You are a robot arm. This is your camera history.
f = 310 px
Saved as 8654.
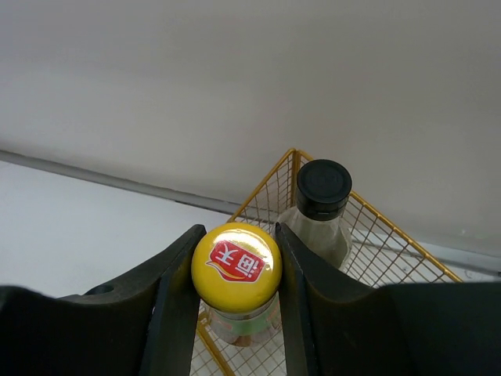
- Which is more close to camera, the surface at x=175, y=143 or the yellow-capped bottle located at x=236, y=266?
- the yellow-capped bottle located at x=236, y=266
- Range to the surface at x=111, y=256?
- about 479 mm
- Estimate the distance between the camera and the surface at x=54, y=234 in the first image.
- about 509 mm
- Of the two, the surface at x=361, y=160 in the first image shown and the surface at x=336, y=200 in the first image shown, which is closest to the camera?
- the surface at x=336, y=200 in the first image shown
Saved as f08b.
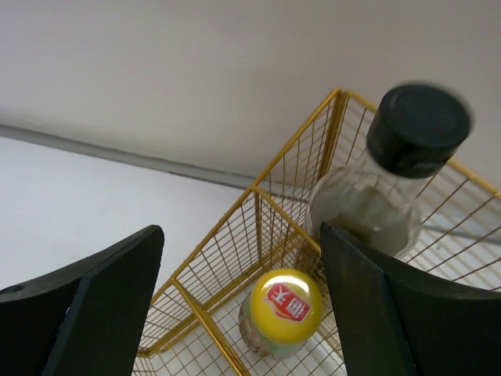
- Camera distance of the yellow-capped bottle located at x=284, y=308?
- about 136 mm
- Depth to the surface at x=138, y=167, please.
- about 467 mm
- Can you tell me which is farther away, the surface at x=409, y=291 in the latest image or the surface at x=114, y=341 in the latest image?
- the surface at x=114, y=341 in the latest image
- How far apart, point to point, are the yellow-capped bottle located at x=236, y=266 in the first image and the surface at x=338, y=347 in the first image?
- about 58 mm
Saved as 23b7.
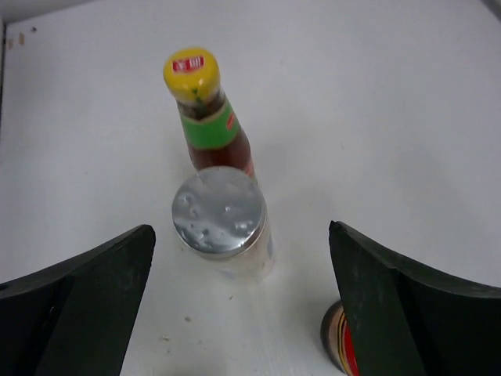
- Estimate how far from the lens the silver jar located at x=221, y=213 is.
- about 188 mm
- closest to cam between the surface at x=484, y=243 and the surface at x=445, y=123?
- the surface at x=484, y=243
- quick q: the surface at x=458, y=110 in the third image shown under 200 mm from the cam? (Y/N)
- N
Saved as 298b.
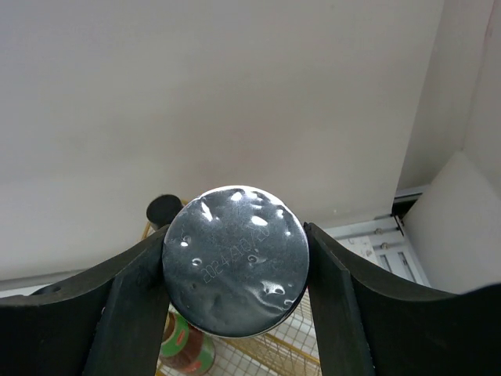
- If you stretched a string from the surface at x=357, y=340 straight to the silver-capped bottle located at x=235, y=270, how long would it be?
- about 53 mm
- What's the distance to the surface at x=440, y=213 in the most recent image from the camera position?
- about 463 mm
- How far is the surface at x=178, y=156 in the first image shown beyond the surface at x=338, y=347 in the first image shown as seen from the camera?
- about 417 mm
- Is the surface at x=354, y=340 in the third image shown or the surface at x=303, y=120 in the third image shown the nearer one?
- the surface at x=354, y=340 in the third image shown
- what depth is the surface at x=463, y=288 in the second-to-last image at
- about 70 mm
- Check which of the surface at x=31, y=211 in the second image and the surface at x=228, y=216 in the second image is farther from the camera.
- the surface at x=31, y=211 in the second image
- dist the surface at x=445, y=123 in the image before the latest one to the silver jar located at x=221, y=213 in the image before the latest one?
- about 317 mm
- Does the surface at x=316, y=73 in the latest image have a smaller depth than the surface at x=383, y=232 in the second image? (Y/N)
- N
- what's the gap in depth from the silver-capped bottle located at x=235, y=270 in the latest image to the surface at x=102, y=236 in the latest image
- about 416 mm
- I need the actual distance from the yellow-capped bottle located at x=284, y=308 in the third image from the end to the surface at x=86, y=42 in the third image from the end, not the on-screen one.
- about 339 mm
